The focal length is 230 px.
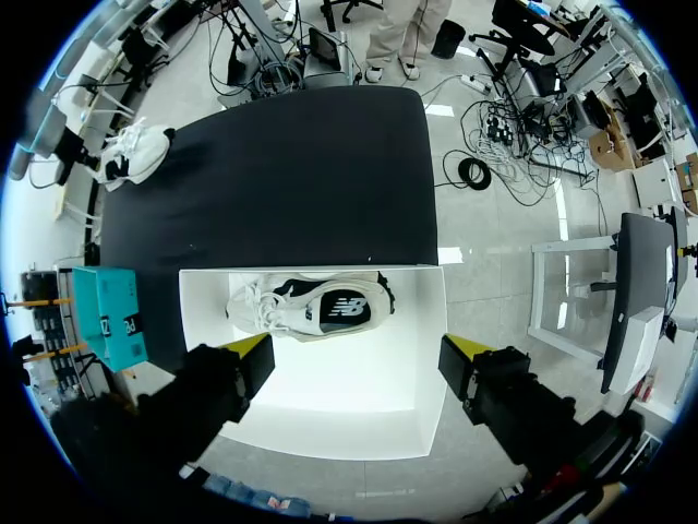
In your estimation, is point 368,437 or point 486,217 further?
point 486,217

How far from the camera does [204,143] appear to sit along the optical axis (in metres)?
0.431

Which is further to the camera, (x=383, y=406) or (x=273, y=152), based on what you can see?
(x=273, y=152)

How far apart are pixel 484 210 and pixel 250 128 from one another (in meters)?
1.190

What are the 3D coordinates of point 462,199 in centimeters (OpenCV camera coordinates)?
(58.0, -30.3, 114.0)

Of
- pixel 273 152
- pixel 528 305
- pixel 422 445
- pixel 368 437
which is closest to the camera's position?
pixel 422 445

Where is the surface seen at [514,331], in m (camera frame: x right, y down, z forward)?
(0.946, 0.462, 1.091)

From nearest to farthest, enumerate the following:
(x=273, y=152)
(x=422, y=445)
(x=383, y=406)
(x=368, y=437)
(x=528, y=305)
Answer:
(x=422, y=445) < (x=368, y=437) < (x=383, y=406) < (x=273, y=152) < (x=528, y=305)

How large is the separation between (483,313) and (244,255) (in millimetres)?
1205

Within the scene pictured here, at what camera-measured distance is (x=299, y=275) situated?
1.170 ft

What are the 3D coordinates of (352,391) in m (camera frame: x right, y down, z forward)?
(-0.008, 0.265, 0.388)

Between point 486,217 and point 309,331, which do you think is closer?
point 309,331

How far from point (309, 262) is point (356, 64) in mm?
1370

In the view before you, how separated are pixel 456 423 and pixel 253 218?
1524 millimetres

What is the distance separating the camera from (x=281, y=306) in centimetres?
32.1

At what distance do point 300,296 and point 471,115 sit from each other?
1496mm

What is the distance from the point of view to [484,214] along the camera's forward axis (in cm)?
112.9

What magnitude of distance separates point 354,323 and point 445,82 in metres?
1.631

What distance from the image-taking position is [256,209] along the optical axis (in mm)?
414

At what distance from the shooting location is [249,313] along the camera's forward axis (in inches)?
13.46

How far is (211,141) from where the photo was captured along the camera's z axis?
429mm

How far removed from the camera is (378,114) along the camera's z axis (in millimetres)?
403

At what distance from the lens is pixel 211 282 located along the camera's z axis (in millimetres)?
351
